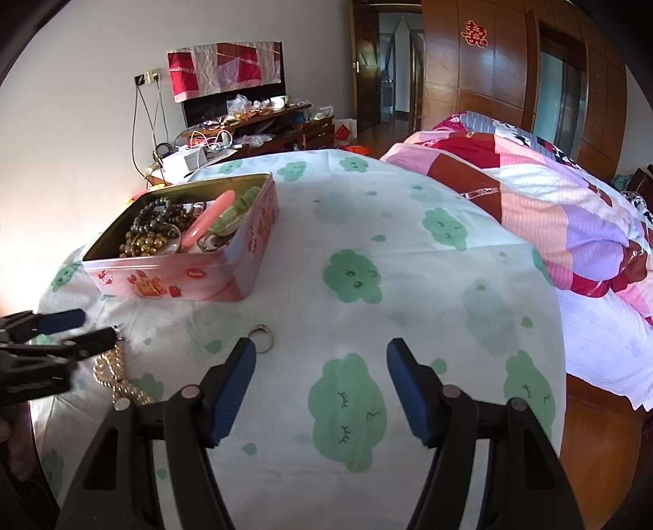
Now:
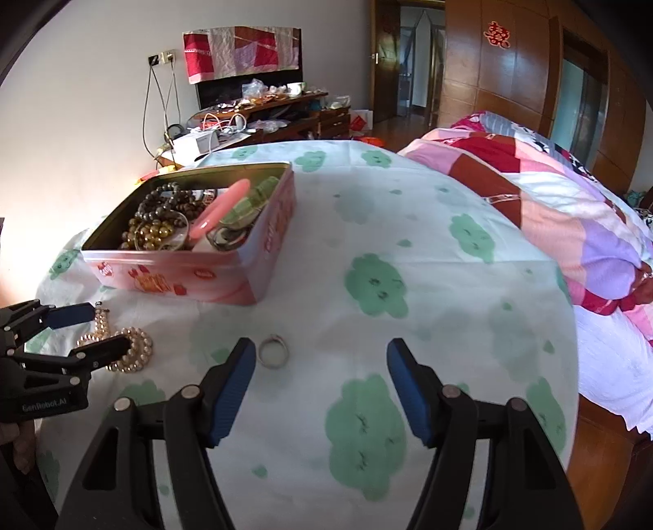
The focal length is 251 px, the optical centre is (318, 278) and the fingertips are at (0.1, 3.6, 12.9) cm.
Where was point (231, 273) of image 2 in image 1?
[219, 270]
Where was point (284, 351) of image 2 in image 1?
[269, 338]
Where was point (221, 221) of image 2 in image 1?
[210, 229]
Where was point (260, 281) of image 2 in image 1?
[246, 279]
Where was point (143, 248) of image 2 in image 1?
[140, 256]
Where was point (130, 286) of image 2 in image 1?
[129, 292]
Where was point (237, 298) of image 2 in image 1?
[226, 295]
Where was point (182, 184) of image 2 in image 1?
[173, 198]
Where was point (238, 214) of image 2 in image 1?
[225, 222]
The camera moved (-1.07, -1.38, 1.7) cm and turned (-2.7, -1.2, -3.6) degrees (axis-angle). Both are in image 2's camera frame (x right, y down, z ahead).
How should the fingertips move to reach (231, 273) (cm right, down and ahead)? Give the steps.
Match in image 1: (219, 270)
Lens distortion: small
Corrected for the turn = (219, 270) rotated by (2.7, 1.2, 3.6) degrees = (226, 252)
Disparity in y = 252 - 273 = -21 px
Pixels from centre = 252 - 278 = -26 px
Depth = (focal length * move down - pixels from centre * move ahead) / disparity = (251 * (-1.38) - (-26) * 1.7) / (-21) = (-346.38 - (-44.2)) / (-21) = -302.18 / (-21) = 14.4 cm
Right of the camera ≈ -5.2 cm
Down from the camera ≈ -0.3 cm
From the fingertips = (right, down, depth) - fingertips = (-5.2, -0.3, 14.4) - (0.1, 3.6, 12.9) = (-5.3, -3.9, 1.5) cm
Would the fingertips close on that exact spot? no
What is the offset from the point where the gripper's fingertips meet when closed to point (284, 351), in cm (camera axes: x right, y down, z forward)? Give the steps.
Match in image 1: (269, 338)
Lens distortion: small
Corrected for the turn = (269, 338) rotated by (2.7, 1.2, 3.6) degrees = (272, 322)
Disparity in y = 322 - 351 = -29 px
Pixels from centre = 322 - 278 = 44 px
Depth = (focal length * move down - pixels from centre * move ahead) / disparity = (251 * (-1.38) - 44 * 1.7) / (-29) = (-346.38 - 74.8) / (-29) = -421.18 / (-29) = 14.5 cm
Right of the camera ≈ -2.1 cm
Down from the camera ≈ 4.4 cm
From the fingertips = (right, down, depth) - fingertips = (-2.1, 4.4, 14.5) - (0.1, 3.6, 12.9) = (-2.2, 0.8, 1.6) cm
Would the fingertips close on that exact spot? maybe
